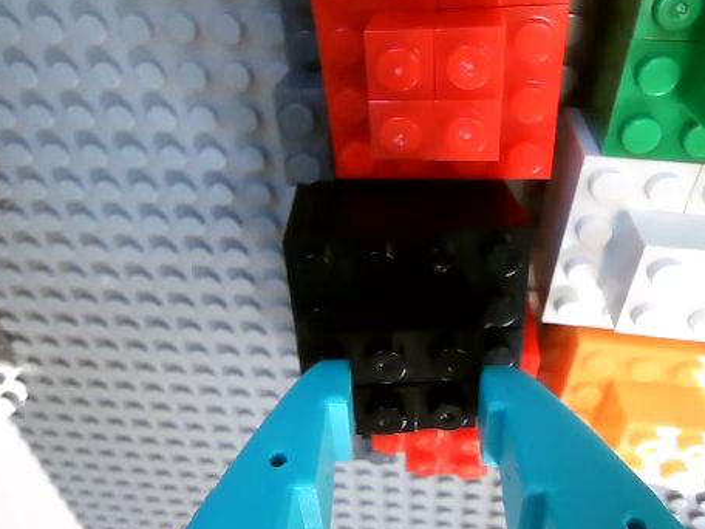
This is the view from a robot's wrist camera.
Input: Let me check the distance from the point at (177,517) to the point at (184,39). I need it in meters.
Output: Straight line: 0.145 m.
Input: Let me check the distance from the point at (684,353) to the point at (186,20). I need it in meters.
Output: Straight line: 0.090 m.
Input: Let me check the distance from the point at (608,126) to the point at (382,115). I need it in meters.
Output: Straight line: 0.027 m.
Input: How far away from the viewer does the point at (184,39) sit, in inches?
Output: It's 3.2 in away.
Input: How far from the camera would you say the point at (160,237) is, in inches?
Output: Roughly 4.2 in.
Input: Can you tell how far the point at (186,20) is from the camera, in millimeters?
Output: The depth is 80 mm.
